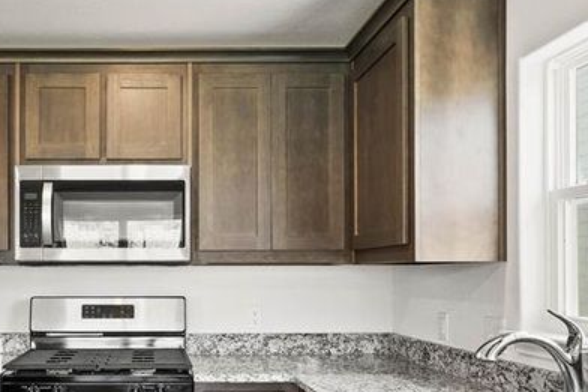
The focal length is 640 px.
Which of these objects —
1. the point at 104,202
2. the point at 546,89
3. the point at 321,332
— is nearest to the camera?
the point at 546,89

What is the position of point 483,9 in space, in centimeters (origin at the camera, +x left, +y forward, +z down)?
(-62, 252, -63)

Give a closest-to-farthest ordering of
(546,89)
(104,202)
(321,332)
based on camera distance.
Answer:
(546,89) < (104,202) < (321,332)

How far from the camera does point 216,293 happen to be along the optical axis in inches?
130

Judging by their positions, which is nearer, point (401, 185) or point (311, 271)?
point (401, 185)

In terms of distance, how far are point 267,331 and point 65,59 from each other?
170cm

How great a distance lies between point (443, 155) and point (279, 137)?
920mm

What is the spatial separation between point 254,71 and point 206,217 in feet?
2.38

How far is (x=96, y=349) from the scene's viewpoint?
3042mm

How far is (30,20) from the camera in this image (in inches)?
108

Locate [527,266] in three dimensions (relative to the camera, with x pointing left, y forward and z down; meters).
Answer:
(-0.76, 2.38, 0.25)

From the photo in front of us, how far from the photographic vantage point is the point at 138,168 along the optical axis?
2.92 metres

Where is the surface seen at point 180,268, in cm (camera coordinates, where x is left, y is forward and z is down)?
(59, 328, 37)

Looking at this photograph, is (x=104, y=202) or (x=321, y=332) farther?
(x=321, y=332)

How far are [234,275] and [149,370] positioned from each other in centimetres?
89

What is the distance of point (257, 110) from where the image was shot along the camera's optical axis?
3129 millimetres

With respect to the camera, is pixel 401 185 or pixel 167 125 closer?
pixel 401 185

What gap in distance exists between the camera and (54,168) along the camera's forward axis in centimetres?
283

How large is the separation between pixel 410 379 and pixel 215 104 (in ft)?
4.92

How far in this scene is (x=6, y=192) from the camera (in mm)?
2805

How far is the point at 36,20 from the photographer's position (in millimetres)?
2747

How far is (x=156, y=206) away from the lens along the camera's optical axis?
9.63ft

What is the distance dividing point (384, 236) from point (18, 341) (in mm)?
1861
